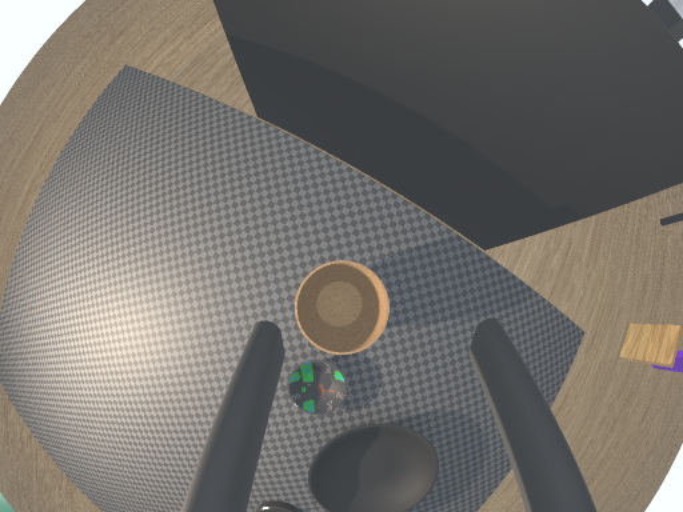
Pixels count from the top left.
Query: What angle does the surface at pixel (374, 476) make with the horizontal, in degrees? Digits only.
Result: 1
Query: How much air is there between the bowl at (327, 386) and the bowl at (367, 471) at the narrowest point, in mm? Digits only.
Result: 33
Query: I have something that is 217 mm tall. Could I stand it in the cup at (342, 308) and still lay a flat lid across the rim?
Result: No
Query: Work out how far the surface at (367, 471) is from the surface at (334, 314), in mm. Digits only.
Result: 266
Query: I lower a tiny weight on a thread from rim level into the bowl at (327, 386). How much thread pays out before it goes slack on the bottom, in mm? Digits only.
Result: 27
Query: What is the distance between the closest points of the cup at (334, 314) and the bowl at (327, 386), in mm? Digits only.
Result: 36
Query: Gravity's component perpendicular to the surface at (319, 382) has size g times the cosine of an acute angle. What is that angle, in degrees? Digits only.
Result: 0
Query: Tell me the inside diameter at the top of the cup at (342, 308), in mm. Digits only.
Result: 93
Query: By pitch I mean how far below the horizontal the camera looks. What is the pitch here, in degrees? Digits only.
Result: 82
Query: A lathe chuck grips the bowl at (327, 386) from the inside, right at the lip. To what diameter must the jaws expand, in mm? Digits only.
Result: 77
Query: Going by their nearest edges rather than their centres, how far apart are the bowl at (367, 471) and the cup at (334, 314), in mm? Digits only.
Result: 123
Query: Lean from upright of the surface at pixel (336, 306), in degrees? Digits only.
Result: 90
